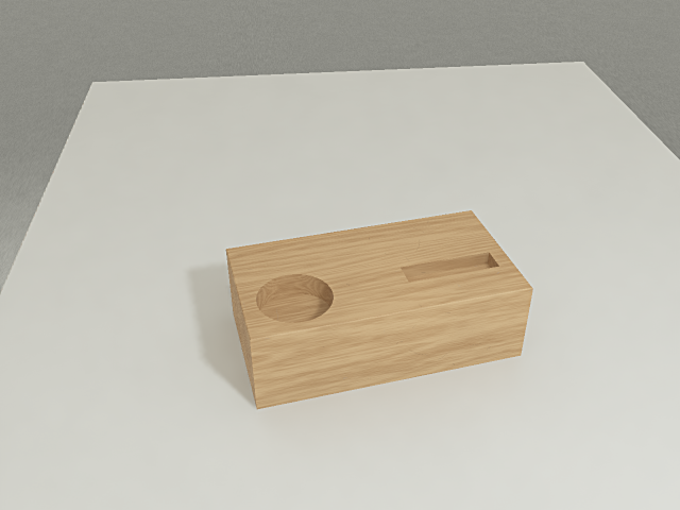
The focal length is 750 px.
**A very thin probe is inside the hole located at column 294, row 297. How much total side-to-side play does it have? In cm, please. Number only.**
4

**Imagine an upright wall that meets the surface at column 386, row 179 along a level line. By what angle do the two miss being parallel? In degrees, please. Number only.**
90

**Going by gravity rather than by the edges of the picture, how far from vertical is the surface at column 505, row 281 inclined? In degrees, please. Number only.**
90

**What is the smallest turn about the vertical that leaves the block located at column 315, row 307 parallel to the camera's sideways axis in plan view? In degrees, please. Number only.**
15

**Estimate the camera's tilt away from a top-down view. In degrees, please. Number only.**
54

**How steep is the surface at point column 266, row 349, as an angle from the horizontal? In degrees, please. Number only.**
90

